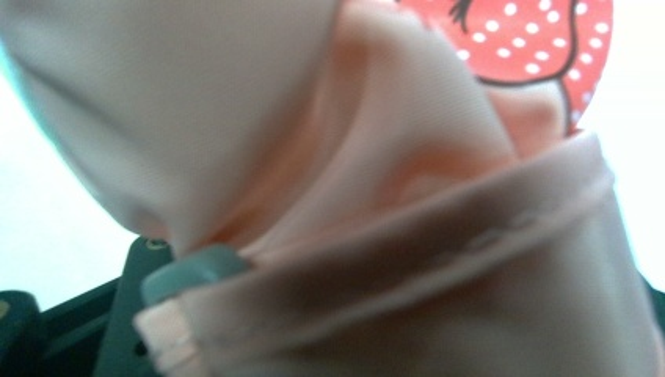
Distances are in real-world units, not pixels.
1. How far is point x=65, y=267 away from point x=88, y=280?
0.9 inches
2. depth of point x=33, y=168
11.3 inches
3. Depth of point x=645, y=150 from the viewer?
10.3 inches
